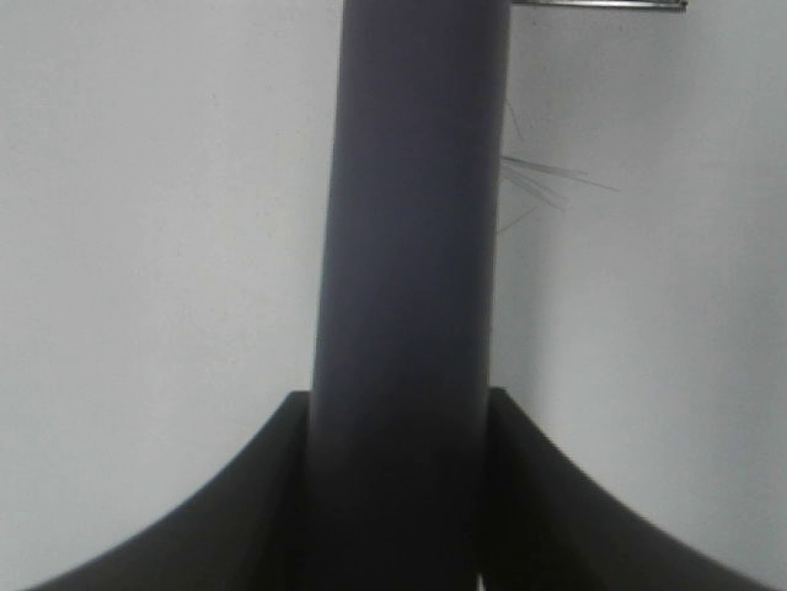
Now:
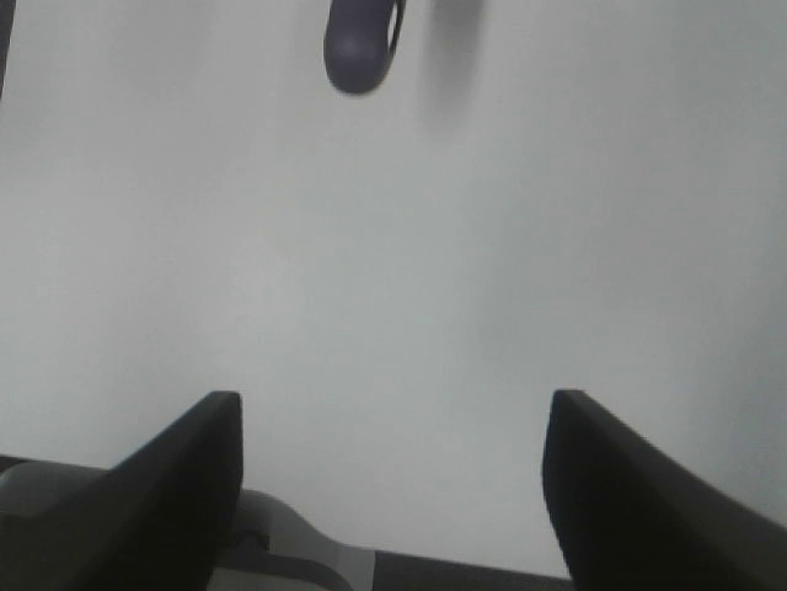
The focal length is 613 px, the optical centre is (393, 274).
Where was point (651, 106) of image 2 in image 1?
[781, 484]
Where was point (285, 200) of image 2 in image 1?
out of view
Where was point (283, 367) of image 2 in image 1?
out of view
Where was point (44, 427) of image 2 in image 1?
out of view
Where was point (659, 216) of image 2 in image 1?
out of view
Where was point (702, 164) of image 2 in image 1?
out of view
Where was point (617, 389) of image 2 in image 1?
out of view
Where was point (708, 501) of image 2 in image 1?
on the gripper
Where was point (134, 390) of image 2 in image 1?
out of view
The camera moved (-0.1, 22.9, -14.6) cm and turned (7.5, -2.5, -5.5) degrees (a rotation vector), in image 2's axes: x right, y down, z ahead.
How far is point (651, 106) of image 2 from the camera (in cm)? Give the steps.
Match in image 1: (781, 484)
Lens distortion: small
Corrected for the turn = (781, 484) rotated by (-7.5, 2.5, 5.5) degrees = (817, 628)
Disparity in y = 628 - 106 = 522 px
Pixels from centre = 628 - 274 = 354 px
Depth = (focal length × move down - pixels from centre × move ahead) / disparity = (613 × 22.9 - 354 × (-14.6)) / 522 = (14037.7 - (-5168.4)) / 522 = 19206.1 / 522 = 36.8 cm
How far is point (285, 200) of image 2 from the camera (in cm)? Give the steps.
Match in image 1: out of view, so can't triangulate
Estimated depth ≈ 38.1 cm
